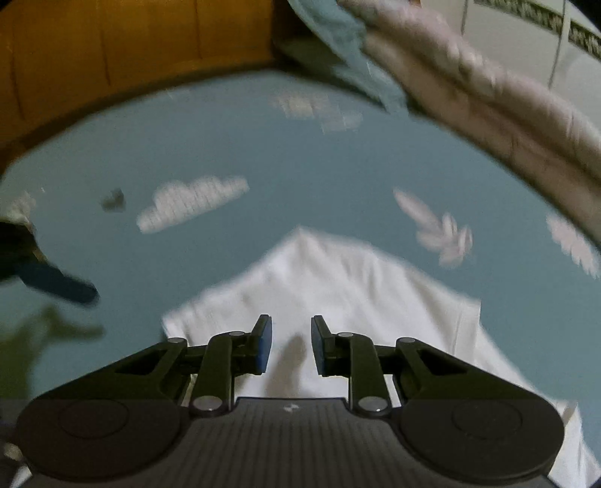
How much farther into the scene does point (x=302, y=40) lie than point (x=481, y=81)?
Answer:
Approx. 25.6 centimeters
From this vantage point, how far off is point (x=491, y=303)?
Answer:
Approx. 21.7 centimeters
Is it the case that point (x=337, y=266) lies farther from the camera than point (x=139, y=177)?
Answer:
No
